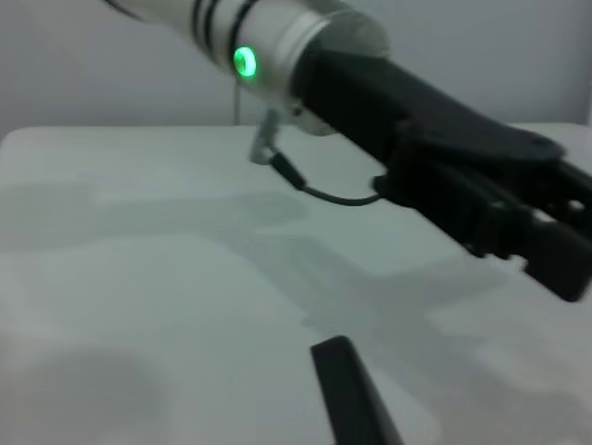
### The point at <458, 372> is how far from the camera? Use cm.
43.8

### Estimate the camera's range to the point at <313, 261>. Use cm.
54.0

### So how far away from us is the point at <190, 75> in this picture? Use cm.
79.7

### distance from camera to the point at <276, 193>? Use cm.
64.4

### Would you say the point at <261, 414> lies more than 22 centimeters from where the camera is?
yep

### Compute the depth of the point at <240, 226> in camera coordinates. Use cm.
58.3

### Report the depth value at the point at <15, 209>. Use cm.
58.8

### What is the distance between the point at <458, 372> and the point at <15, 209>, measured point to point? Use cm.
34.6

